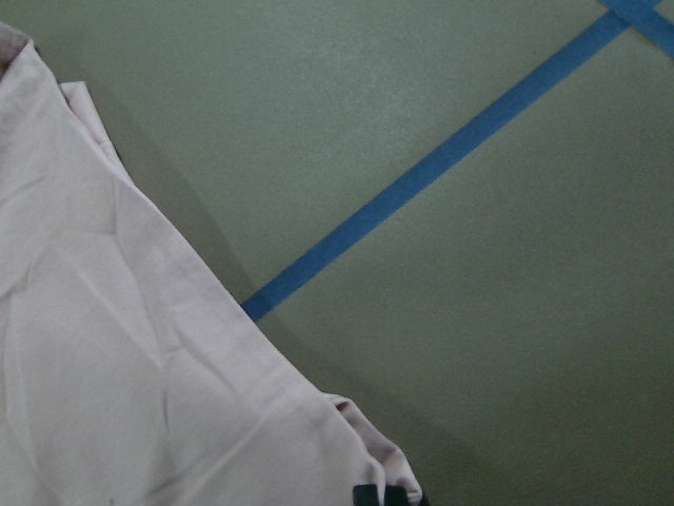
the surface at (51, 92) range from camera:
243mm.
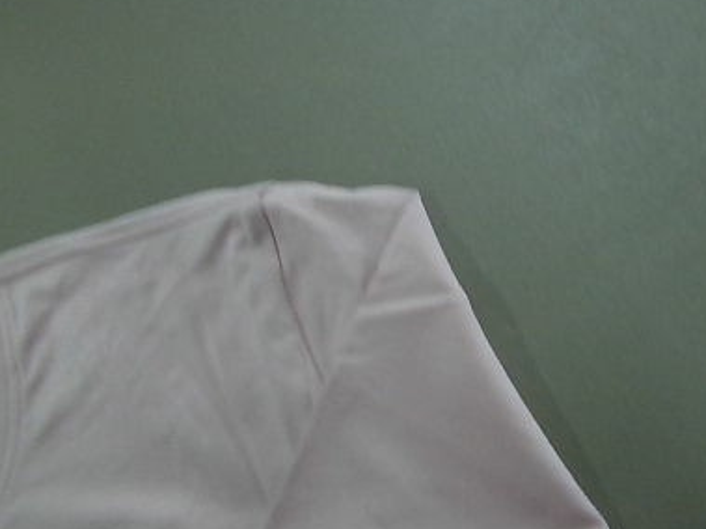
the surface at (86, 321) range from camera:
354mm.
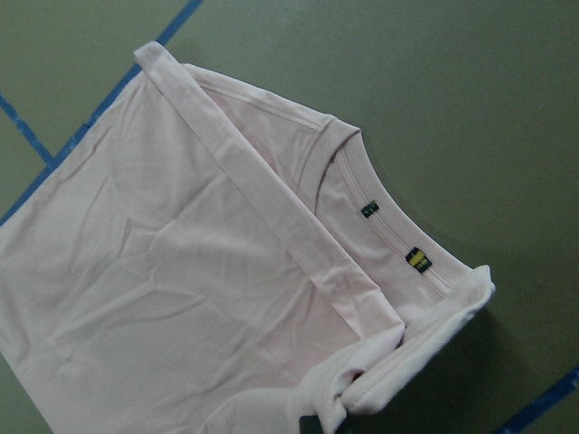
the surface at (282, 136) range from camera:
331mm.
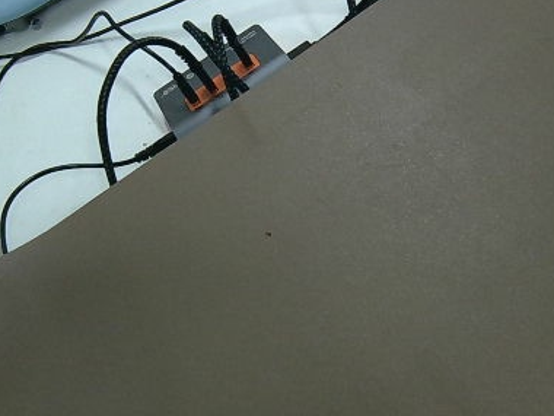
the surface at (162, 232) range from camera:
350mm.
